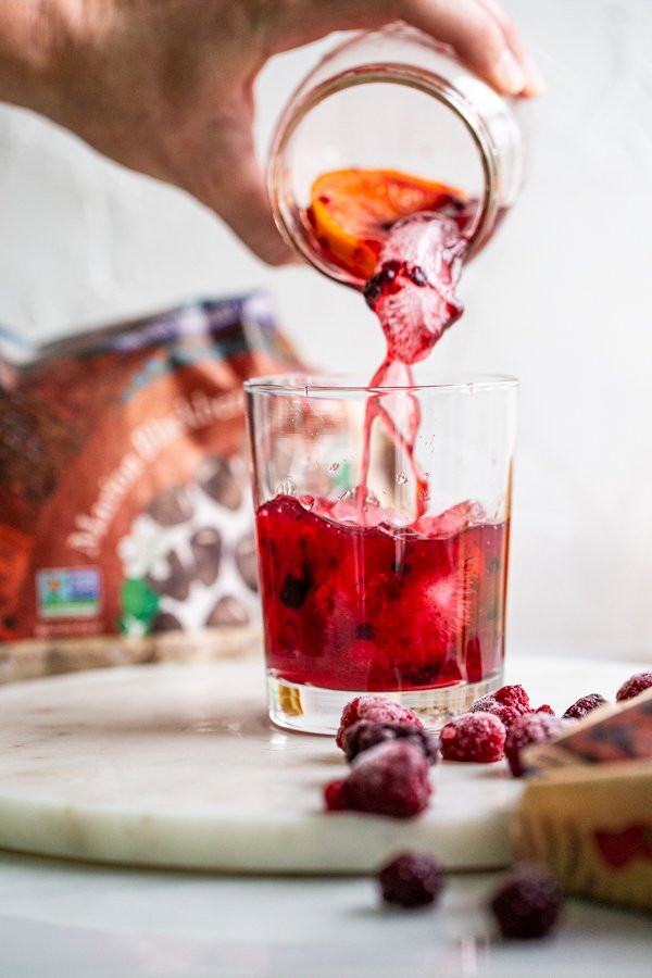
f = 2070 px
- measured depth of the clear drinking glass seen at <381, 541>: 56.9 centimeters
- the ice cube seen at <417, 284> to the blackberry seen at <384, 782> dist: 16.2 centimeters
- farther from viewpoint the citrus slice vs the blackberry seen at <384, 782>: The citrus slice
